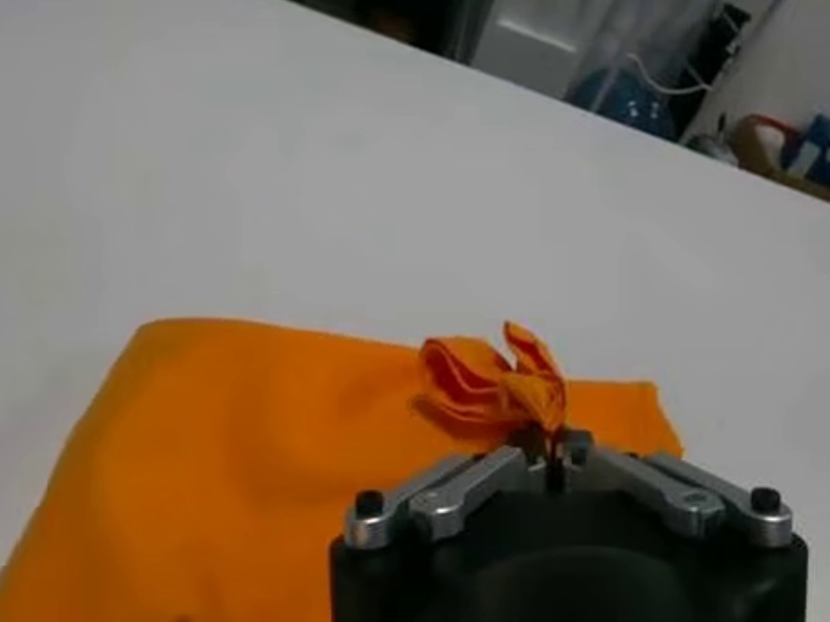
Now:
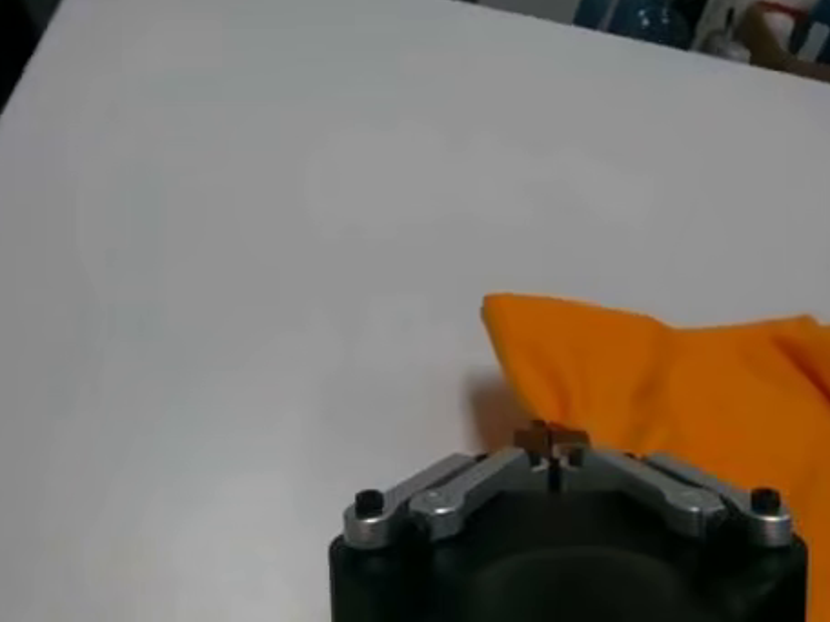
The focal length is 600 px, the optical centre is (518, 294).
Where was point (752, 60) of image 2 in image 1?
[738, 164]
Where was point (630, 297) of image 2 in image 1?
[387, 317]
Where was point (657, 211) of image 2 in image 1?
[470, 243]
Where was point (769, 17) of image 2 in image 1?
[761, 130]
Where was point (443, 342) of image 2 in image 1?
[121, 317]
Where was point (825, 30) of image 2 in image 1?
[815, 150]
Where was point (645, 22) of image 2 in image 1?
[633, 113]
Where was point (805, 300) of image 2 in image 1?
[610, 361]
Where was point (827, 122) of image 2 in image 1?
[720, 202]
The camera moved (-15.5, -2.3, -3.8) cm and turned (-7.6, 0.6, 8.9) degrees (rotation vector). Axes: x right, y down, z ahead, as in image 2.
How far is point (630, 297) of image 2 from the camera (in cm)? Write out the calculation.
Match in image 1: (387, 317)
Lens distortion: small
Corrected for the turn = (387, 317) rotated by (7.6, -0.6, -8.9) degrees = (379, 258)
Disparity in x = 379 - 630 = -251 px
Pixels from centre = 379 - 518 = -139 px
Depth = (focal length * move right - pixels from centre * move ahead) / disparity = (600 * (-15.5) - (-139) * (-3.8)) / (-251) = (-9300 - 528.2) / (-251) = -9828.2 / (-251) = 39.2 cm
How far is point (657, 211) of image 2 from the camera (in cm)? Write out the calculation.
Match in image 1: (470, 243)
Lens distortion: small
Corrected for the turn = (470, 243) rotated by (7.6, -0.6, -8.9) degrees = (449, 170)
Disparity in x = 449 - 657 = -208 px
Pixels from centre = 449 - 518 = -69 px
Depth = (focal length * move right - pixels from centre * move ahead) / disparity = (600 * (-15.5) - (-69) * (-3.8)) / (-208) = (-9300 - 262.2) / (-208) = -9562.2 / (-208) = 46.0 cm
